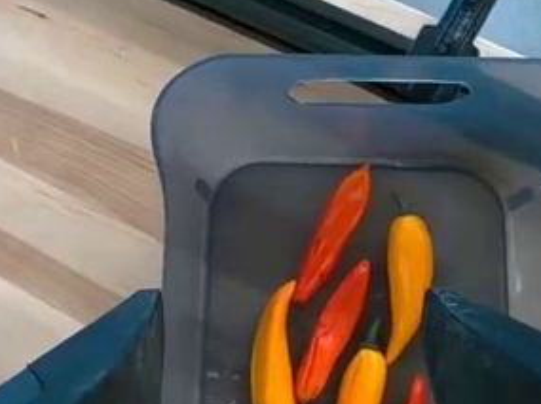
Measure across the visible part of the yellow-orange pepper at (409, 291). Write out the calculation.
True size ≈ 4.8 cm
Endpoints: (409, 340), (411, 215)
Apparent size = √((411 - 409)² + (340 - 215)²) = 125 px
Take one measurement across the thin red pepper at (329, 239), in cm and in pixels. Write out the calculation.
True size ≈ 6.1 cm
Endpoints: (298, 303), (366, 165)
Apparent size = √((366 - 298)² + (303 - 165)²) = 154 px
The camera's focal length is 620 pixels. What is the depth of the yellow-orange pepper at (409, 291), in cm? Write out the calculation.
Distance from the camera = focal length · true size / apparent size = 620 · 4.8 / 125 = 23.8 cm
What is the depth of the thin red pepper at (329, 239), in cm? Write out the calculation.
Distance from the camera = focal length · true size / apparent size = 620 · 6.1 / 154 = 24.6 cm
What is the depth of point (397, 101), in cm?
22.7
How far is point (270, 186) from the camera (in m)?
0.256
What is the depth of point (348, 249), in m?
0.247
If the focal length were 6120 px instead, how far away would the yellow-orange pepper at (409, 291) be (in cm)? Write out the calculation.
Distance from the camera = focal length · true size / apparent size = 6120 · 4.8 / 125 = 235.0 cm
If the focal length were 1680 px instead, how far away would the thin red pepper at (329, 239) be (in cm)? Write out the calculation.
Distance from the camera = focal length · true size / apparent size = 1680 · 6.1 / 154 = 66.5 cm
